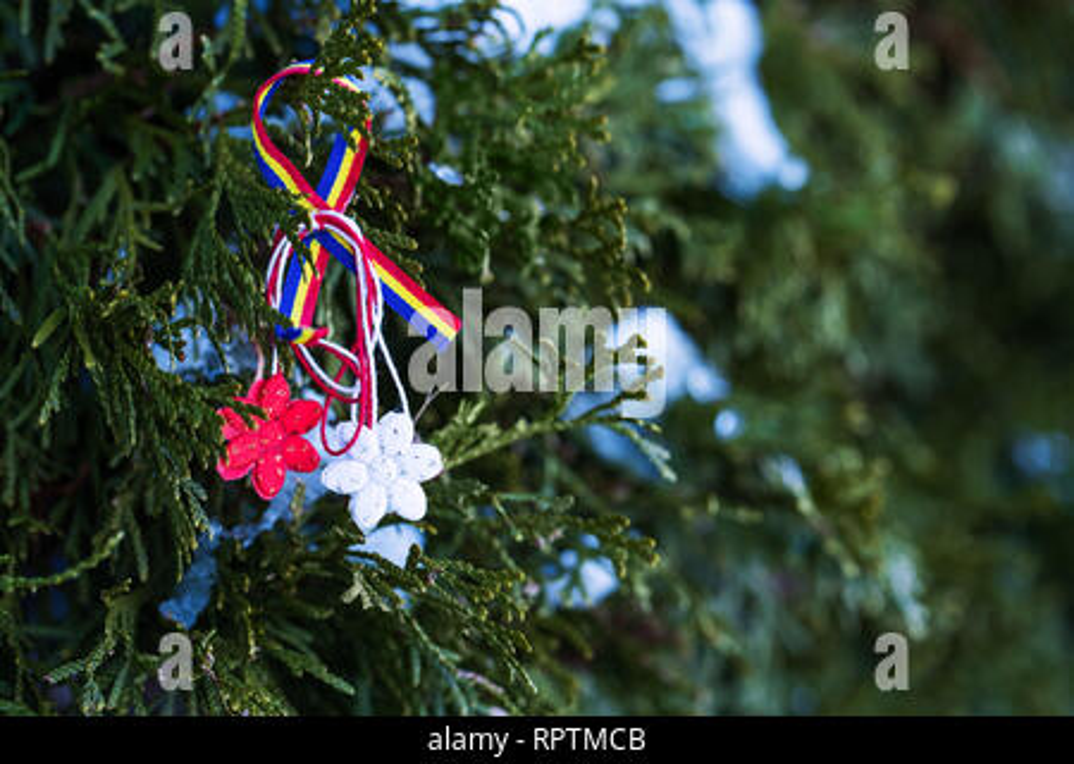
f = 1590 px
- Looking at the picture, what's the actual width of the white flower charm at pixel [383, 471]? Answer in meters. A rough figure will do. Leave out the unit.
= 0.02
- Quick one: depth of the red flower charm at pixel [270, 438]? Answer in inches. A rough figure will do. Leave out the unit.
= 11
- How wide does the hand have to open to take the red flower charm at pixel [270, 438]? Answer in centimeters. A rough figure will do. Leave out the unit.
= 2
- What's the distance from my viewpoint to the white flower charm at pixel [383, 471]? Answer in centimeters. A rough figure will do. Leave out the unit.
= 28
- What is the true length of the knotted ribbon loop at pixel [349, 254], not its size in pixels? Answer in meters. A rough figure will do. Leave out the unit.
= 0.07
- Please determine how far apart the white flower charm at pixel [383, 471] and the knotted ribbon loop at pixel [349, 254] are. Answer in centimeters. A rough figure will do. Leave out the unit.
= 4
